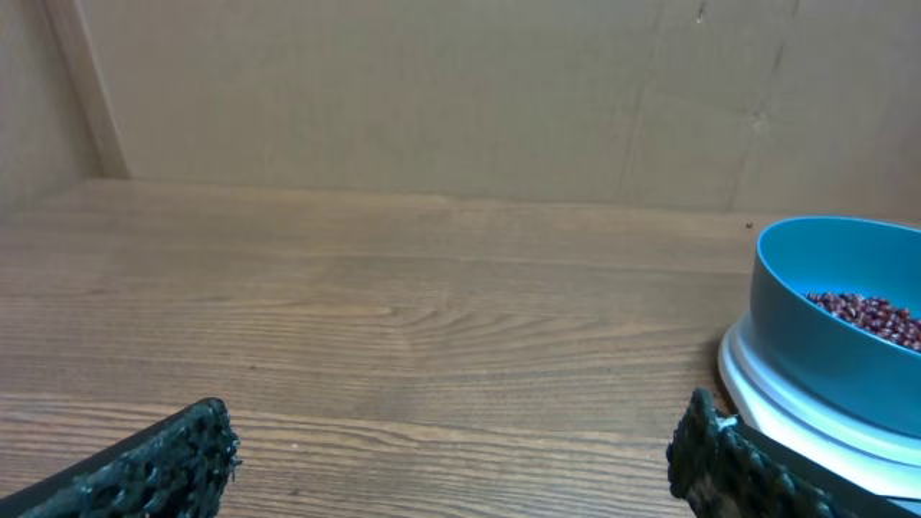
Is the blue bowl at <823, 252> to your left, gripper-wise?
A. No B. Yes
A.
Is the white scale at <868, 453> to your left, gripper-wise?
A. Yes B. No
B.
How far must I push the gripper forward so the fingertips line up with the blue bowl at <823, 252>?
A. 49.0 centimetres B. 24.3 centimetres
B.
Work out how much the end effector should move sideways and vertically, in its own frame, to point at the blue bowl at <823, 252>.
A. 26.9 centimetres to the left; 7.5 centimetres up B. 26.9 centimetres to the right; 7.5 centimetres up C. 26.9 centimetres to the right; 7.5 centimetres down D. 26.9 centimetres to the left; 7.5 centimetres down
C.
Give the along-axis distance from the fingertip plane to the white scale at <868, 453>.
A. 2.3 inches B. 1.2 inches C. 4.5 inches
C.
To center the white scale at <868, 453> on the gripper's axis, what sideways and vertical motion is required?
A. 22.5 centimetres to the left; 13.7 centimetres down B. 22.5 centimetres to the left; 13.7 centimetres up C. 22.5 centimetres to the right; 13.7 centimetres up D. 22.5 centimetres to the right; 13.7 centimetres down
D.
